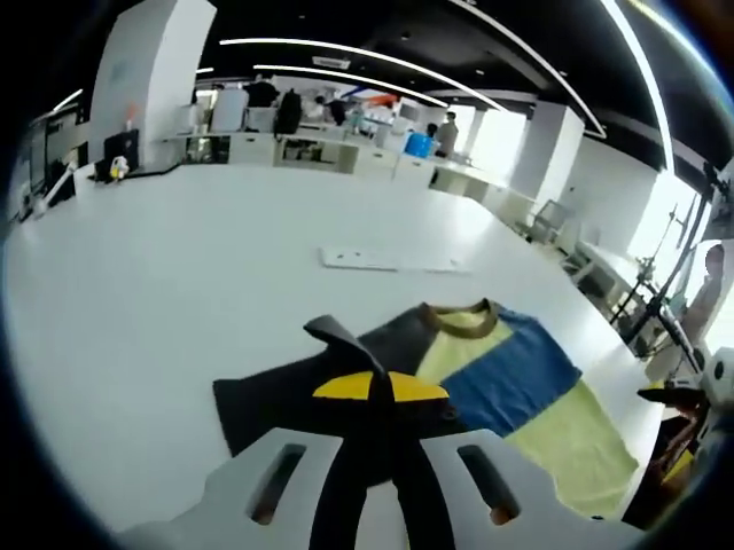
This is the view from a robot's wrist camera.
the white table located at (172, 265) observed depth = 10 inches
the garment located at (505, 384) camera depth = 9 inches
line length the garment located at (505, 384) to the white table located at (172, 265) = 19 inches
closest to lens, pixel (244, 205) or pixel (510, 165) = pixel (244, 205)
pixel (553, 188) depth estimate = 133 inches
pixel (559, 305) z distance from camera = 18 inches
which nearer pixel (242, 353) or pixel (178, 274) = pixel (242, 353)
